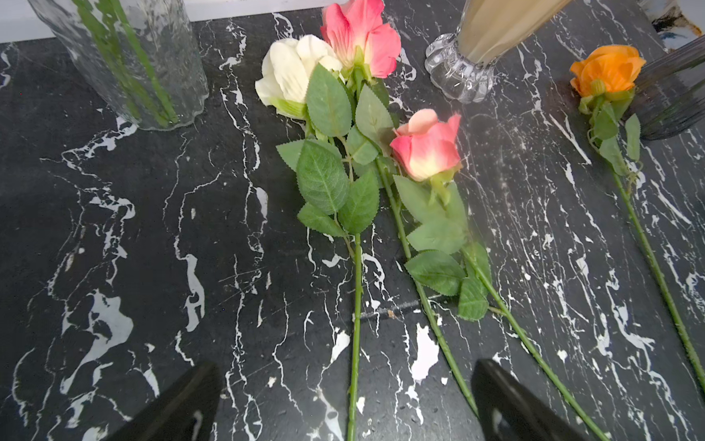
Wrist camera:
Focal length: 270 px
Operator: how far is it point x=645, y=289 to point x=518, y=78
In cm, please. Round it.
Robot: Approximately 28 centimeters.
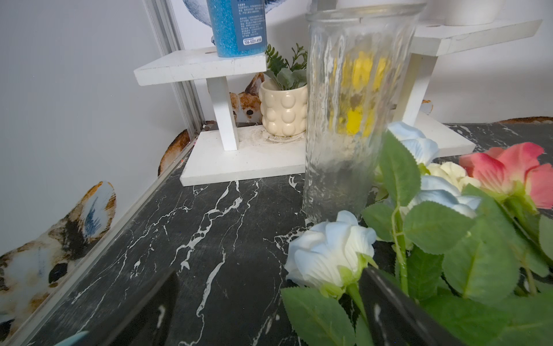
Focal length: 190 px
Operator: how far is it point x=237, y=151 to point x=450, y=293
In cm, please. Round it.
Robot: Approximately 30 centimeters.
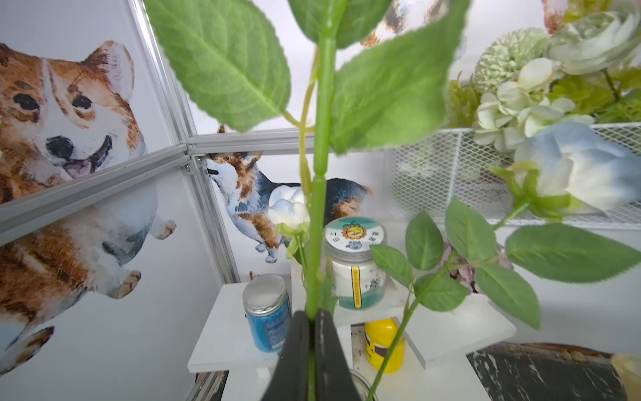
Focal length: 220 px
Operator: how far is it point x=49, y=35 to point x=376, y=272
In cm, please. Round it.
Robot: Approximately 47 centimeters.
